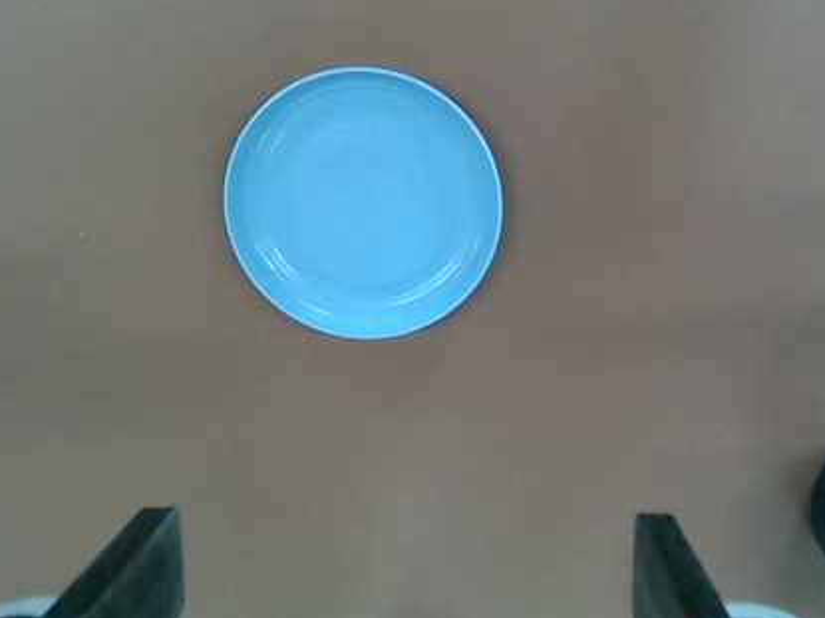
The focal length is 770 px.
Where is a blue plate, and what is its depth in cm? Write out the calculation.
Pixel: (362, 197)
Endpoints: (225, 202), (501, 202)
Size in pixels = 501 − 225 = 276 px
True size ≈ 19.9 cm
Depth = focal length × true size ÷ size in pixels = 770 × 19.9 ÷ 276 = 55.5 cm
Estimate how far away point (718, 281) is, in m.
0.590
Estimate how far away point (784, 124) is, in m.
0.558
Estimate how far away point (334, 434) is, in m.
0.624
